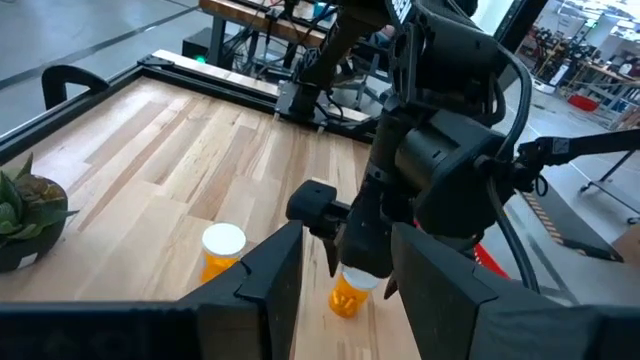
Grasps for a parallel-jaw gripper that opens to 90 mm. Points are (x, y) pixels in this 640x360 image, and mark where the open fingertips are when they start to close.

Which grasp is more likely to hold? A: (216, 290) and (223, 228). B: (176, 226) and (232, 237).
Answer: A

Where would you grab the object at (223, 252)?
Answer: [[190, 252], [250, 261]]

